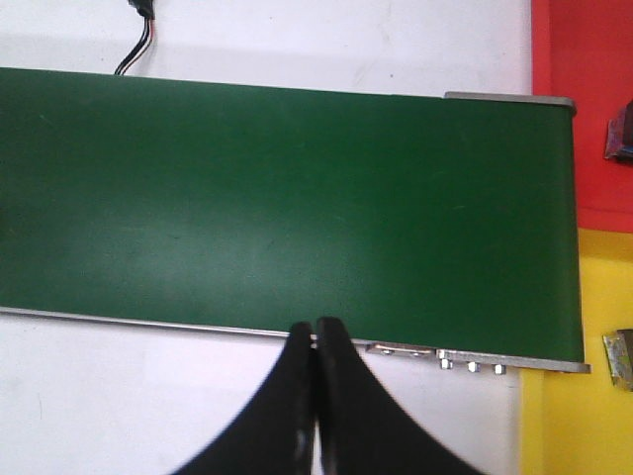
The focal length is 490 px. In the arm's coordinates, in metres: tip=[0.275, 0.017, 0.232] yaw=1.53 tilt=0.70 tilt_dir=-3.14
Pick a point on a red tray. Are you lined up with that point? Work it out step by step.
Red tray: at (581, 37)
Going straight down, the gripper lands at: (336, 380)
Offset right in the picture ≈ 0.198 m
Offset up in the picture ≈ 0.255 m
Picture right, in the arm's axes = (cos(yaw), sin(yaw)) = (cos(1.53), sin(1.53)) = (0.041, 0.999)
Picture up, in the arm's axes = (-sin(yaw), cos(yaw)) = (-0.999, 0.041)
Move = offset right × picture right + offset up × picture up = 0.198 × (0.041, 0.999) + 0.255 × (-0.999, 0.041) = (-0.247, 0.208) m
Goal = tip + move = (0.275, 0.017) + (-0.247, 0.208) = (0.028, 0.225) m
Length of the move = √((-0.247)² + 0.208²) = 0.323 m
Lined up (within 0.02 m)? 0.323 ≥ 0.02, so no
